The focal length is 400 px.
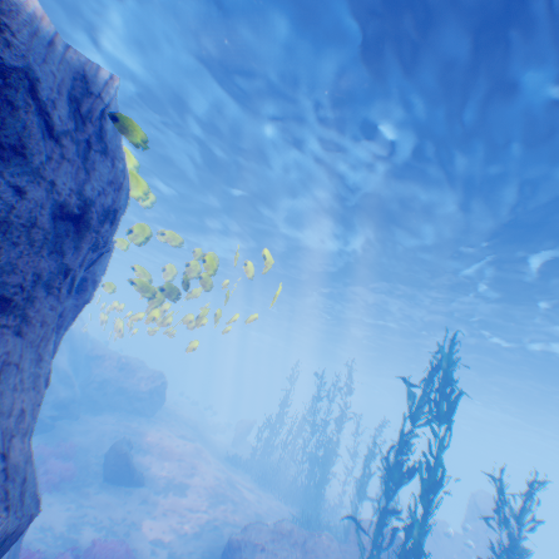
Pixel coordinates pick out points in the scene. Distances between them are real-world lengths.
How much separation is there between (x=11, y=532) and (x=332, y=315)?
98.9 feet

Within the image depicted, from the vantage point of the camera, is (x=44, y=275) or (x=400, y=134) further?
(x=400, y=134)

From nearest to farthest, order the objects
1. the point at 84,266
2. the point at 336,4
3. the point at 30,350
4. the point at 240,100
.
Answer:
the point at 30,350 → the point at 84,266 → the point at 336,4 → the point at 240,100

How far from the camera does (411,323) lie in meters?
27.8

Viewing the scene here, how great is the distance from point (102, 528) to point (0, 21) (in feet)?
51.8

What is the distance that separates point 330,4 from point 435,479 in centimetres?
1186

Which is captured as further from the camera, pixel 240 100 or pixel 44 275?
pixel 240 100

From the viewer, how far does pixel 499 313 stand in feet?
68.9

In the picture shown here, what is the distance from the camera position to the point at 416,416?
1156 cm

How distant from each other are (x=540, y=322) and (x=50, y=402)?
24179 millimetres

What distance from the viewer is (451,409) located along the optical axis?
11111mm

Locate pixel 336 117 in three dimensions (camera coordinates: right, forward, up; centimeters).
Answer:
(182, 1251, 520)

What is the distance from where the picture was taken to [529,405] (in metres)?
35.2

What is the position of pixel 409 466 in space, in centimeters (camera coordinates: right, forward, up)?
(351, 1108, -502)

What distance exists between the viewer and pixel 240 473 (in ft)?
78.0

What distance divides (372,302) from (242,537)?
1694 cm

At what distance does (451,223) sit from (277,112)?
25.7ft

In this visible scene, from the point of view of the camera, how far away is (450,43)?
8970 millimetres

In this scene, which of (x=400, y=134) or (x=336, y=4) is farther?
(x=400, y=134)

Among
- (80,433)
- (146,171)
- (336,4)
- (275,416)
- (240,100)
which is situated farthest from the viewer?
(275,416)

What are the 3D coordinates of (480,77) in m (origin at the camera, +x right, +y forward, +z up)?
(4.87, 9.45, 4.92)

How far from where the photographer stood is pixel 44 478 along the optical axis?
15.5 meters

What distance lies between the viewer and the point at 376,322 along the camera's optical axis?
30.6m
